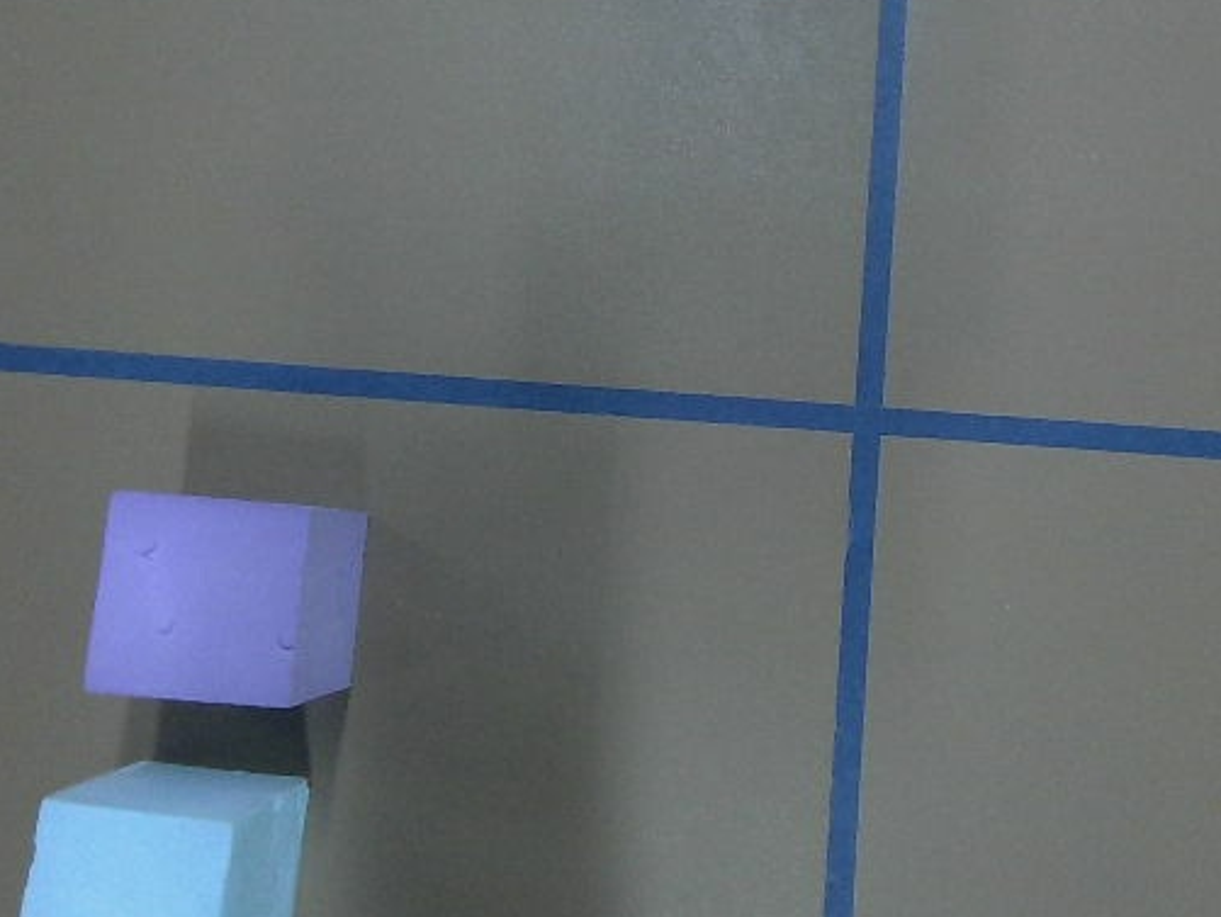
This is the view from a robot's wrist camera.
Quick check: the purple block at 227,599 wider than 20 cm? no
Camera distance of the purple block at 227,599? Roughly 33.4 cm from the viewpoint.
